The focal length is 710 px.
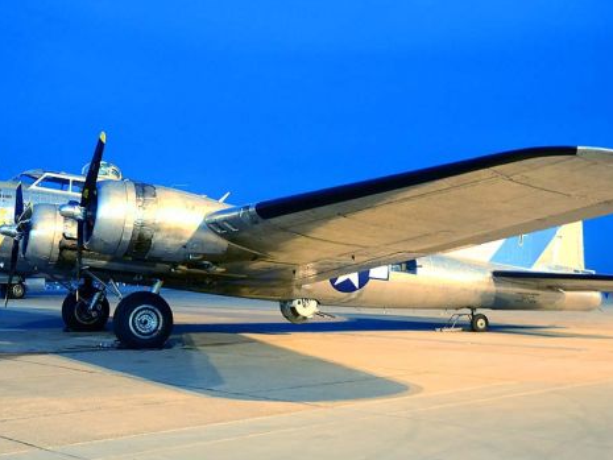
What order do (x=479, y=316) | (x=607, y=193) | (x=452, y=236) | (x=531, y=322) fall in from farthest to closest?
(x=531, y=322)
(x=479, y=316)
(x=452, y=236)
(x=607, y=193)

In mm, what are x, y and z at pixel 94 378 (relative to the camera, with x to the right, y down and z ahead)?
(-2491, 1749, 8239)

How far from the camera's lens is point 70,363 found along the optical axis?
963cm

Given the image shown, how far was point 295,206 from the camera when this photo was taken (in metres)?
9.20

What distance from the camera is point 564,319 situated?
85.7 feet

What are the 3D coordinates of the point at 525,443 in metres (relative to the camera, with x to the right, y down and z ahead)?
(1.64, 1.60, 5.32)

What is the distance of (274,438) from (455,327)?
1474 cm

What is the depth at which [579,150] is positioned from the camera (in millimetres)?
6404

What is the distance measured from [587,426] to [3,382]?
6.00 metres

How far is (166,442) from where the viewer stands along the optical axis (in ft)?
16.8

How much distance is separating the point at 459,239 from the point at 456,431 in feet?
17.0

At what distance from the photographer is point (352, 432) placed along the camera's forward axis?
555 centimetres

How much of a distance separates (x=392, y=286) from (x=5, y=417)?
1086cm

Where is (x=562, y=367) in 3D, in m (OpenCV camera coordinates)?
(3.77, 2.02, 10.50)

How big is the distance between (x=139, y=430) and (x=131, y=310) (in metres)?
5.97

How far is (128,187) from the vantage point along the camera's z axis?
10685mm

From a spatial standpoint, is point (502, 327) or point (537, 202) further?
point (502, 327)

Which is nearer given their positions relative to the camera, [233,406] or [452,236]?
[233,406]

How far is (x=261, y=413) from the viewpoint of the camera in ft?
20.9

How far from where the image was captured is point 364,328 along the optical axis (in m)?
18.5

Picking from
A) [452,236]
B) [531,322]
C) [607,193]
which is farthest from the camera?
[531,322]

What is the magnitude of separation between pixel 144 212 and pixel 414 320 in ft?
48.2

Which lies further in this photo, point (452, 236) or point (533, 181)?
point (452, 236)
